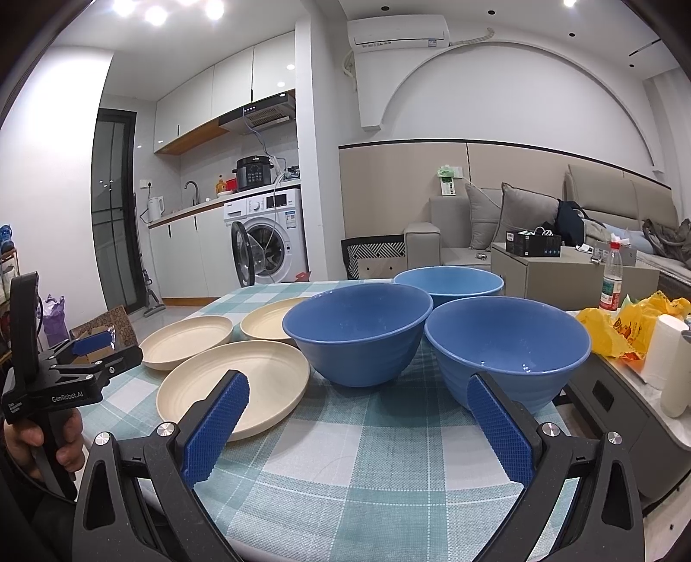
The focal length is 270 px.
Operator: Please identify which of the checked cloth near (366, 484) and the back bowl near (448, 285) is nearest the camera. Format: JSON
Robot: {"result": "checked cloth"}
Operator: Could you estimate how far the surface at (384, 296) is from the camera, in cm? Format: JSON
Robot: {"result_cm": 36.0}
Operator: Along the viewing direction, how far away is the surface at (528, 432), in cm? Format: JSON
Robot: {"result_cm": 6.2}
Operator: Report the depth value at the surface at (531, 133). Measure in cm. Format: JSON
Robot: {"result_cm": 153.4}
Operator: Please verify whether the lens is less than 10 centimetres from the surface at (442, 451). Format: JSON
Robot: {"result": false}
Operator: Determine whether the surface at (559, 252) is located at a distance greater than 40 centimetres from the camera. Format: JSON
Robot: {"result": true}
